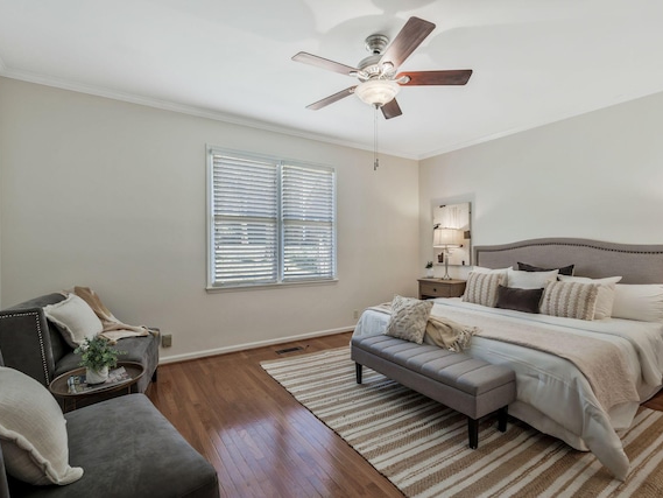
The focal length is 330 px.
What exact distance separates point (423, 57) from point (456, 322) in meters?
2.16

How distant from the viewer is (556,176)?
12.9ft

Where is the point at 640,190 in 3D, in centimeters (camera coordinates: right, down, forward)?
(300, -57, 334)

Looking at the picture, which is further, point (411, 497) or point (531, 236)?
point (531, 236)

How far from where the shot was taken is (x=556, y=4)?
83.1 inches

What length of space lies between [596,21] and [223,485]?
366 centimetres

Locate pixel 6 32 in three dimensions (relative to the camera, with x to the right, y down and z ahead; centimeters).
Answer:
(-228, -152, 227)

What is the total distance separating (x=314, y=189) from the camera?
4510mm

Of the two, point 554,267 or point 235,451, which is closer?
point 235,451

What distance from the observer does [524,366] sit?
86.9 inches

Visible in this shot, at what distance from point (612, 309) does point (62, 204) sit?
16.8 ft

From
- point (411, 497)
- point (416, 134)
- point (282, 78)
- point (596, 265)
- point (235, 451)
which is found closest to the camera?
point (411, 497)

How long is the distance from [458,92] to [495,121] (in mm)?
1062

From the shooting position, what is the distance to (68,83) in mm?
2956

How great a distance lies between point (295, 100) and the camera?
3.41 m

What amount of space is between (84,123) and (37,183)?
27.2 inches

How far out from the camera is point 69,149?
300 centimetres

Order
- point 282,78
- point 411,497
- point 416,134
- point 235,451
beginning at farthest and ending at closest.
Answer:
1. point 416,134
2. point 282,78
3. point 235,451
4. point 411,497

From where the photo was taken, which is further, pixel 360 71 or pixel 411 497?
pixel 360 71

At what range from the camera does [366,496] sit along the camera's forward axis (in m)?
1.71

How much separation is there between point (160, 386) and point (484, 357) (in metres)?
2.73

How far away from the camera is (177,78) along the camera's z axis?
116 inches

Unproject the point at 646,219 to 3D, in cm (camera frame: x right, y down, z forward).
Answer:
(302, -28, 331)
